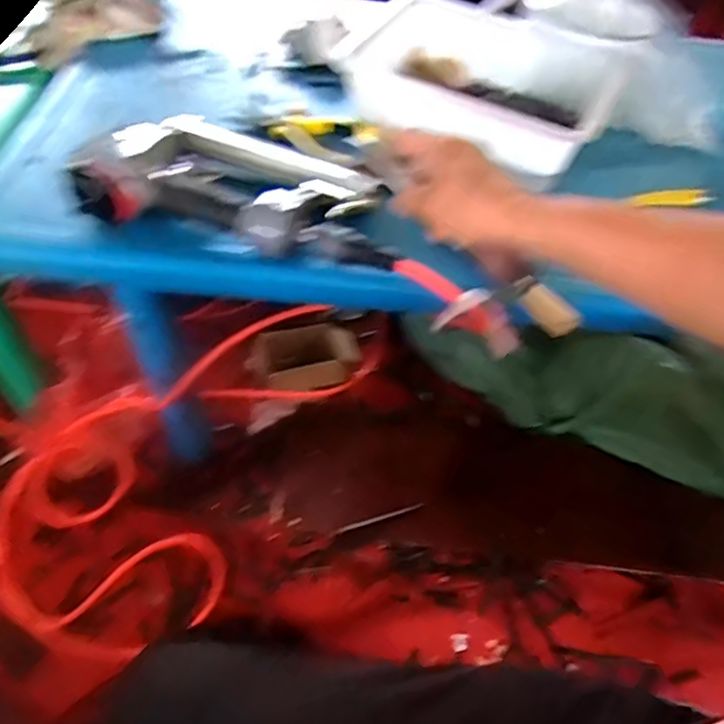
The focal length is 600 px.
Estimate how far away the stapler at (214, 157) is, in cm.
53.7
